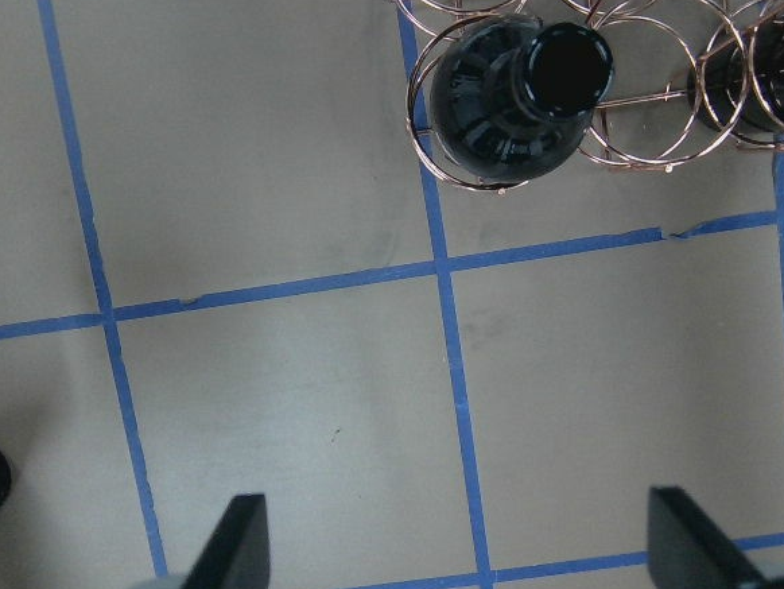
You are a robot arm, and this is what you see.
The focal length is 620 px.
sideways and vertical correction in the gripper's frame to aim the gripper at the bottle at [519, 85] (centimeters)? Right: 2 cm, up: 11 cm
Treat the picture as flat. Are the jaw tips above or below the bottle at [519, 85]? Below
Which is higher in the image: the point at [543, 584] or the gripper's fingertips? The gripper's fingertips
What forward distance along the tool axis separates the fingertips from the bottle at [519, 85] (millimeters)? 29 mm
